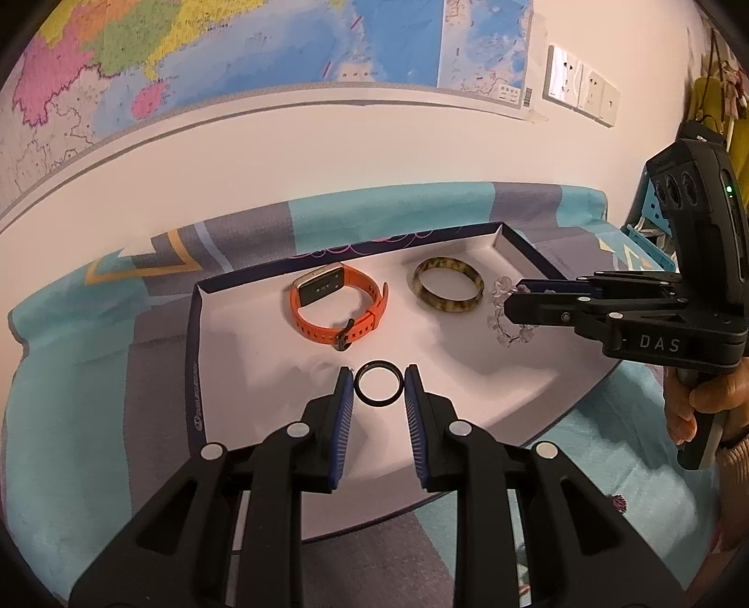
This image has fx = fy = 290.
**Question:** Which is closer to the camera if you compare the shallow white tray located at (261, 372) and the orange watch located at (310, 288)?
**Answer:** the shallow white tray

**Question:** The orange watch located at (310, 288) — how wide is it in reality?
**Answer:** 6.7 cm

